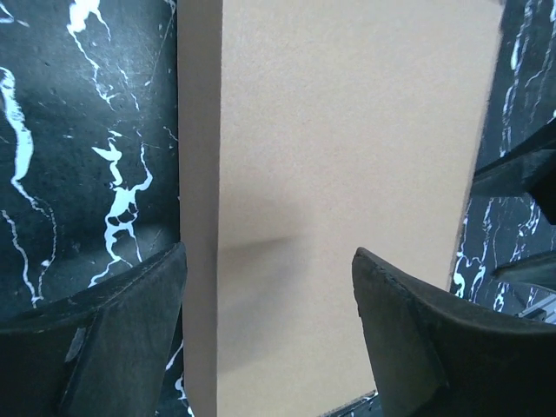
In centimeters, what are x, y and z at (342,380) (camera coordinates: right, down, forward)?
(4.5, 10.9, 21.6)

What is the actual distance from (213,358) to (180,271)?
5.7cm

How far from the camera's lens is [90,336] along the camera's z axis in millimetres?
73

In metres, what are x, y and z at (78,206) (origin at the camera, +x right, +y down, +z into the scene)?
(-0.099, -0.002, 0.173)

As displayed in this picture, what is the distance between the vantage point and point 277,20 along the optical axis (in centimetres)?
13.5

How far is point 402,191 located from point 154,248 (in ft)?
0.49

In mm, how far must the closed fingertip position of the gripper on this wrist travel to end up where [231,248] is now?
16

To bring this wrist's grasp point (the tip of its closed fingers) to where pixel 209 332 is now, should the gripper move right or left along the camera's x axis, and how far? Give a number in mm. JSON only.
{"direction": "left", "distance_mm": 29}

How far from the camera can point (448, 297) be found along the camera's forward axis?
9.0 centimetres

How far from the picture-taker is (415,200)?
208mm

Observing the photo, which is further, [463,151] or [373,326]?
[463,151]

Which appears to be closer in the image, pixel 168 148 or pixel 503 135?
pixel 168 148

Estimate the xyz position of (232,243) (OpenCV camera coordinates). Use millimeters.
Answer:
(-17, 15, 152)

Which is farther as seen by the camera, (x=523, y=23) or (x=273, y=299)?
(x=523, y=23)

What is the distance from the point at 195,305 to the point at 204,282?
0.087ft

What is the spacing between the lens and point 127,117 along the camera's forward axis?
17.4 cm

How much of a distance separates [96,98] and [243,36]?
83 mm

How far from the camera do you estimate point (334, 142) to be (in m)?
0.17

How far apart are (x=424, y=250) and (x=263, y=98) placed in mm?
154

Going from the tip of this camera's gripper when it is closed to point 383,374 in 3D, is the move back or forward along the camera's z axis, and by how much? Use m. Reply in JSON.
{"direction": "back", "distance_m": 0.043}

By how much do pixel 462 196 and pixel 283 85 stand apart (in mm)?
162

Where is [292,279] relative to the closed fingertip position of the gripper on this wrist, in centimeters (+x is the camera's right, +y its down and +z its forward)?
(1.2, 1.6, 2.5)

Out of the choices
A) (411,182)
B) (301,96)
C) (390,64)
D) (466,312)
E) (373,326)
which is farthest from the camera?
(411,182)

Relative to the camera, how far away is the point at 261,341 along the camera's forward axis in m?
0.17

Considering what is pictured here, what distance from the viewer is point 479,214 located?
36.9 cm

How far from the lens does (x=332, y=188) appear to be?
0.17 m

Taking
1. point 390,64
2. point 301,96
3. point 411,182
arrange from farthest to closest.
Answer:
point 411,182, point 390,64, point 301,96
